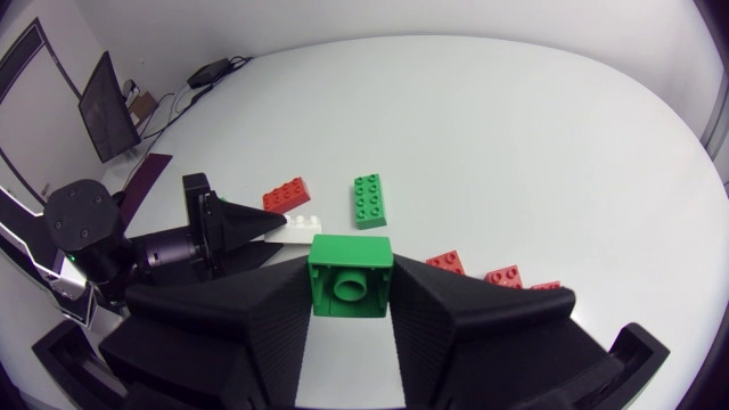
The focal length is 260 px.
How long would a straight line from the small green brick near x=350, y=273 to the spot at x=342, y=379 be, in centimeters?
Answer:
18 centimeters.
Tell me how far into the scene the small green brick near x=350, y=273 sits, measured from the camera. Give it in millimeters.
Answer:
101 millimeters.
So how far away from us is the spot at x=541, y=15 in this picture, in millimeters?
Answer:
390 millimeters.
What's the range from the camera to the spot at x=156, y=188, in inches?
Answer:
21 inches.
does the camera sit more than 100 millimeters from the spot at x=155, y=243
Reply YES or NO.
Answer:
YES.
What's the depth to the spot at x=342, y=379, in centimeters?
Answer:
20 centimeters.
